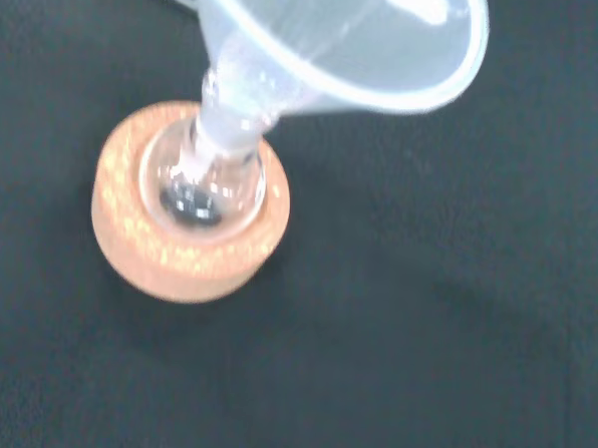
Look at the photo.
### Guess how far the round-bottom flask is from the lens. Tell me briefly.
22.9 centimetres or so.

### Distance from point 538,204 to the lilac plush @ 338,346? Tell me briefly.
I don't see any lilac plush in this image.

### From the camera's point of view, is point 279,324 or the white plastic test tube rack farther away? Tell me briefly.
I can't spot any white plastic test tube rack.

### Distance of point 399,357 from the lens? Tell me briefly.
I'd say 28.5 centimetres.

